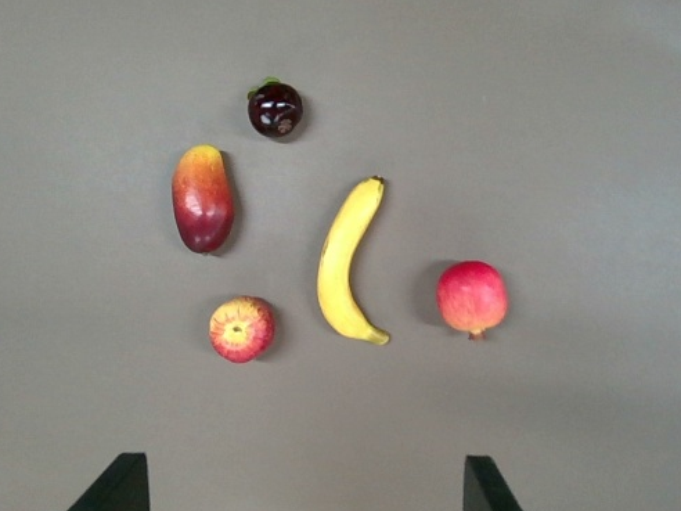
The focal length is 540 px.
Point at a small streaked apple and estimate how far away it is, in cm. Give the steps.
Pixel: (241, 323)
Endpoints: (209, 328), (274, 328)
Span in the image = 274 - 209 = 65 px
True span ≈ 7.1 cm
Distance = focal length · true span / span in the image = 540 · 7.1 / 65 = 59.0 cm
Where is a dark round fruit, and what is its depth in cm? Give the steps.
Pixel: (274, 104)
Endpoints: (252, 124), (298, 94)
Span in the image = √((298 - 252)² + (124 - 94)²) = 55 px
True span ≈ 6.1 cm
Distance = focal length · true span / span in the image = 540 · 6.1 / 55 = 59.9 cm
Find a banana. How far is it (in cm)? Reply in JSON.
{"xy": [339, 308], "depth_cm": 60.2}
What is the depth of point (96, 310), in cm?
66.4
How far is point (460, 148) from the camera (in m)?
0.615
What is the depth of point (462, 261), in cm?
62.4
